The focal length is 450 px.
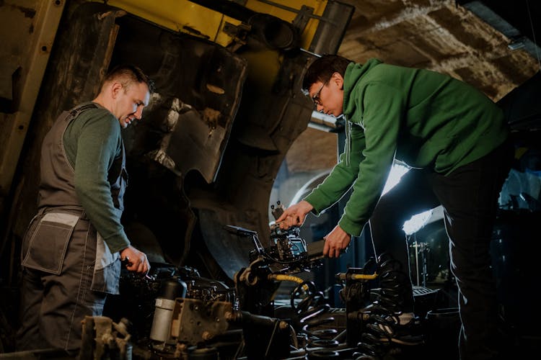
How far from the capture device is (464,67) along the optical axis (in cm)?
568

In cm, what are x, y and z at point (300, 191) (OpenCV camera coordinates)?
(44, 17, 654)

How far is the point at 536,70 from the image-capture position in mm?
5512

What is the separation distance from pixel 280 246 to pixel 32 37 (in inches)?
74.8

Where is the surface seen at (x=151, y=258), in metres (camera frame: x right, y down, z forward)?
(-0.73, 0.48, 2.76)

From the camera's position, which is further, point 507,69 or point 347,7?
point 507,69

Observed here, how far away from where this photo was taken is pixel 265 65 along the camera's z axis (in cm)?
344

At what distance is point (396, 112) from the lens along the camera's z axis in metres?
1.88

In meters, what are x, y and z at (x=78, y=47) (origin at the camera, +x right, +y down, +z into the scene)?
(-1.09, -0.75, 2.54)

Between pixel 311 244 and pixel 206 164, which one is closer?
pixel 311 244

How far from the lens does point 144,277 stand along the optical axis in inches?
87.2

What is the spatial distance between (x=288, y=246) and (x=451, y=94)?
103cm

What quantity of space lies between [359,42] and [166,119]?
3239mm

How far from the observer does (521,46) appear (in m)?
4.89

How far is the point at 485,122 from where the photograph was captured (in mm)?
1990

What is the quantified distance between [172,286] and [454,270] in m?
1.23

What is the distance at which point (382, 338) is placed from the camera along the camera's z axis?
6.77 ft

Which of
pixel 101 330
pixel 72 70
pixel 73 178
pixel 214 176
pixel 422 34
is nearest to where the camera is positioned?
pixel 101 330

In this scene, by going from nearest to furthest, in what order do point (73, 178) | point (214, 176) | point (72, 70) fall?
1. point (73, 178)
2. point (72, 70)
3. point (214, 176)

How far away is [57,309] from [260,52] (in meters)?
2.29

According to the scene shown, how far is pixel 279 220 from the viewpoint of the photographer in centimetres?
241

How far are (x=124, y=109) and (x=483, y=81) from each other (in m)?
5.15
